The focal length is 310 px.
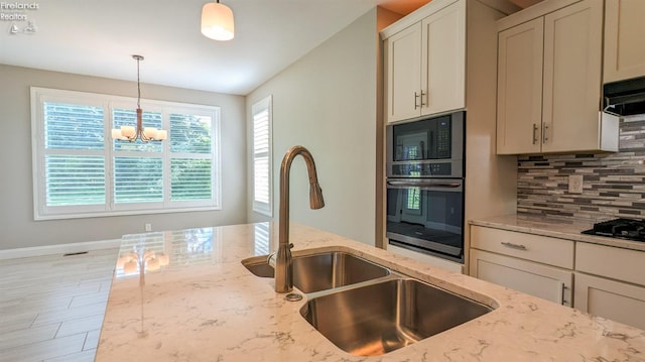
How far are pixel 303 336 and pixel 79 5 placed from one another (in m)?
3.43

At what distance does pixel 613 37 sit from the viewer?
167cm

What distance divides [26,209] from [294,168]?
3810mm

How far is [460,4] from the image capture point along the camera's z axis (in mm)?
2035

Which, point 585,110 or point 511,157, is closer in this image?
point 585,110

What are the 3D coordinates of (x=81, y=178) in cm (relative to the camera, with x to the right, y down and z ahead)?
(-359, -3, 465)

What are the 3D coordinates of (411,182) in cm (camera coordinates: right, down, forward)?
(68, 1, 238)

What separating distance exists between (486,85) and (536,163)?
0.73 metres

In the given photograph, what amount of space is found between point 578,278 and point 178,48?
4.12 metres

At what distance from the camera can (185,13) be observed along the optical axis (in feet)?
9.23

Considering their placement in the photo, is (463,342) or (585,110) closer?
(463,342)

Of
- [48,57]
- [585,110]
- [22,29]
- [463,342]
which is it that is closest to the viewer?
[463,342]

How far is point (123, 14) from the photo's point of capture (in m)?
2.83

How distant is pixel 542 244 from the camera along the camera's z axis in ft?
5.62

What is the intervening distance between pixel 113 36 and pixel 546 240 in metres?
4.20

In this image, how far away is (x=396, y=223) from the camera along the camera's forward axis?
99.4 inches

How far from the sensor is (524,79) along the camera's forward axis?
210 centimetres

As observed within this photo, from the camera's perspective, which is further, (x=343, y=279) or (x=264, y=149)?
(x=264, y=149)

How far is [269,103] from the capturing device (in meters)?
4.76

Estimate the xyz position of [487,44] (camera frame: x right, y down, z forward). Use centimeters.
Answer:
(114, -94, 216)

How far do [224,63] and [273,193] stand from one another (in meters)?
1.90

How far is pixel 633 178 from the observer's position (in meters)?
1.85

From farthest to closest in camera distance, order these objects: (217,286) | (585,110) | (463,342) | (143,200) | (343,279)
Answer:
(143,200), (585,110), (343,279), (217,286), (463,342)
